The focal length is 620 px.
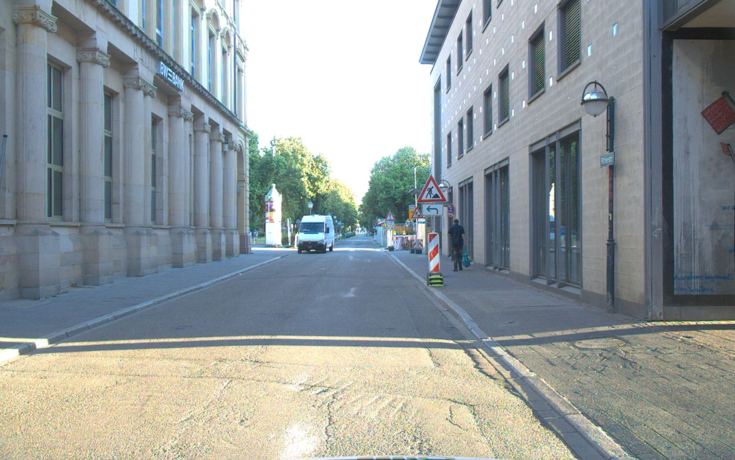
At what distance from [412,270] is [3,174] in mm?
15078

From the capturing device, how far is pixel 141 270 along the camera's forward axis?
19.1 metres

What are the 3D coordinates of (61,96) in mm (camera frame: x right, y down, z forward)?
(-8070, -3185, 15954)

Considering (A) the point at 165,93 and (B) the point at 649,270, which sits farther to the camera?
(A) the point at 165,93

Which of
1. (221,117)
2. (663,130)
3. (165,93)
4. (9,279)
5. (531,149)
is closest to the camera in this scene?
(663,130)

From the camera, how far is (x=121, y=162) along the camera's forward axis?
19026mm

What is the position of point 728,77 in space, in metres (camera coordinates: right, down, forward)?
(5.37, -2.14, 9.34)

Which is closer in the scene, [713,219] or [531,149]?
[713,219]

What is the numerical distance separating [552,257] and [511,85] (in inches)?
206

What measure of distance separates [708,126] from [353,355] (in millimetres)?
6283

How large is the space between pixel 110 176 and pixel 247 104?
2034 centimetres

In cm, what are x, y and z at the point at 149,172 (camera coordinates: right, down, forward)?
(-731, -166, 2013)

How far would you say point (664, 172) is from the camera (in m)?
9.28

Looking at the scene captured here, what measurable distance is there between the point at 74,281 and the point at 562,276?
11.8m

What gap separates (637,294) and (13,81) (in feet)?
42.7

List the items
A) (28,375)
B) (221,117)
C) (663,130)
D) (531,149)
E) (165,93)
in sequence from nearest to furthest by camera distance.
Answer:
(28,375) → (663,130) → (531,149) → (165,93) → (221,117)

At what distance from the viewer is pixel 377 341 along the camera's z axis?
8738mm

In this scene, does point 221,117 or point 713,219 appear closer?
point 713,219

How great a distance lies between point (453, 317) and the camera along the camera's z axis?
11534 millimetres

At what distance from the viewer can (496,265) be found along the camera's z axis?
20.3 meters

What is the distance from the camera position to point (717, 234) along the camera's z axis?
30.6 ft

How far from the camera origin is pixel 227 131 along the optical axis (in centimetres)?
3208

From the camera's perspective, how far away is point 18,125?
13240 mm
